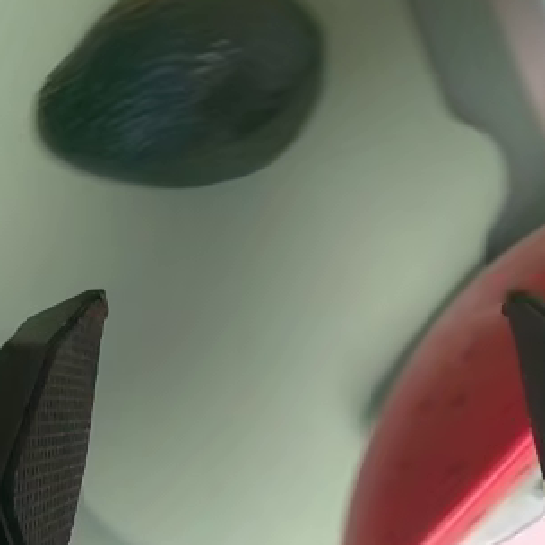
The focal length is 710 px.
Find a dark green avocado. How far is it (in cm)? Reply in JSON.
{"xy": [190, 85], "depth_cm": 18.0}
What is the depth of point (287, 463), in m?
0.243
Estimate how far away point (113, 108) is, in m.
0.197
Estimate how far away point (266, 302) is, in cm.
23.6
